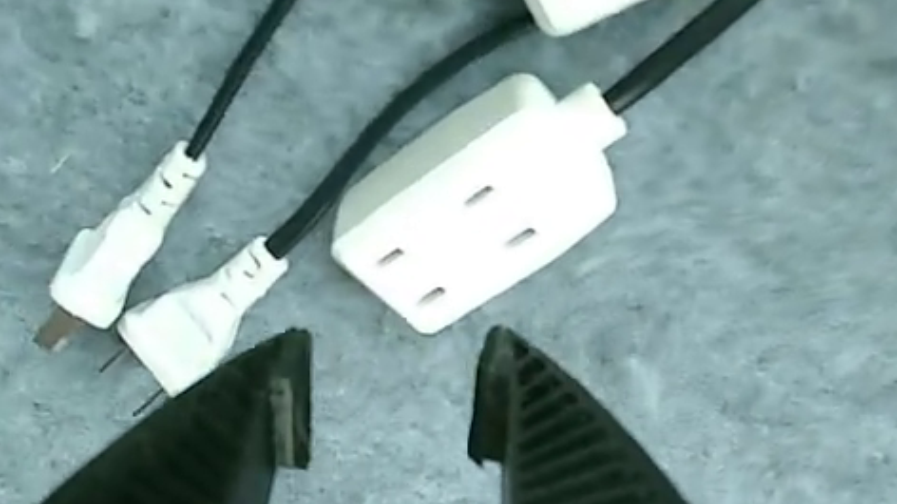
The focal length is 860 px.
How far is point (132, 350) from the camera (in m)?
0.203
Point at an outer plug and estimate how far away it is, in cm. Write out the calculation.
Position in the image: (113, 265)
Endpoints: (54, 349), (171, 149)
Apparent size = sqrt((171 - 54)^2 + (349 - 149)^2) = 232 px
Real size ≈ 4.9 cm
Depth = focal length * real size / apparent size = 860 * 4.9 / 232 = 18.2 cm
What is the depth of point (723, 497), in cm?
21.9
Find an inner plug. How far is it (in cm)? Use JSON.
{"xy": [194, 320], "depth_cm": 18.0}
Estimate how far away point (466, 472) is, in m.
0.219
